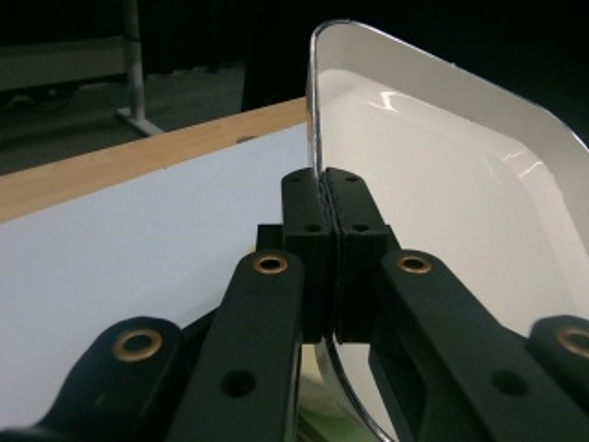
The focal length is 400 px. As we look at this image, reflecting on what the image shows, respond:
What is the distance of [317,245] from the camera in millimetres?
84

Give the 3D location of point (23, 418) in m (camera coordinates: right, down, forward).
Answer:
(-0.140, 0.102, 0.204)

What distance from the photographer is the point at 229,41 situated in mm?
2516

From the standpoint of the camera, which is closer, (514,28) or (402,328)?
(402,328)

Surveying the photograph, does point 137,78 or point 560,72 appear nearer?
point 560,72

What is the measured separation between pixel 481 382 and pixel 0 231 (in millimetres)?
360

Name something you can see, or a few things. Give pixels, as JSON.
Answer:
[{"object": "plate", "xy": [457, 212]}]

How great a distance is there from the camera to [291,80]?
1432mm

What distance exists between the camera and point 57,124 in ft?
6.24

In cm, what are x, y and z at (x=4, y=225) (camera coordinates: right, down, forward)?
(-22.9, 0.4, 31.3)

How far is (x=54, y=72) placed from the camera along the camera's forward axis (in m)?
1.62

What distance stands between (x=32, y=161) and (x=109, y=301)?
1.69m

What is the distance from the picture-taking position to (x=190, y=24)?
227.8 cm

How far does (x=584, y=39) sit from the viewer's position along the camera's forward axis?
0.70 metres

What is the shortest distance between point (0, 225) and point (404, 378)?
34.9 centimetres

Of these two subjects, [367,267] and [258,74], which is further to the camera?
[258,74]

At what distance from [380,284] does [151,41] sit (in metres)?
2.45

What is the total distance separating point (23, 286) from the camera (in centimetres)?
27.1
